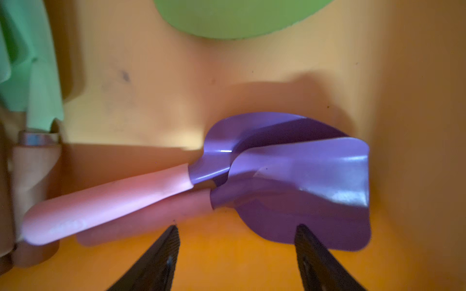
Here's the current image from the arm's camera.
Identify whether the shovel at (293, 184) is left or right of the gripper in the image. right
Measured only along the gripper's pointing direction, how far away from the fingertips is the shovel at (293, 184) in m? 0.020 m
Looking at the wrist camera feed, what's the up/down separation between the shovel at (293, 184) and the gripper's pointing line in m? 0.017 m up
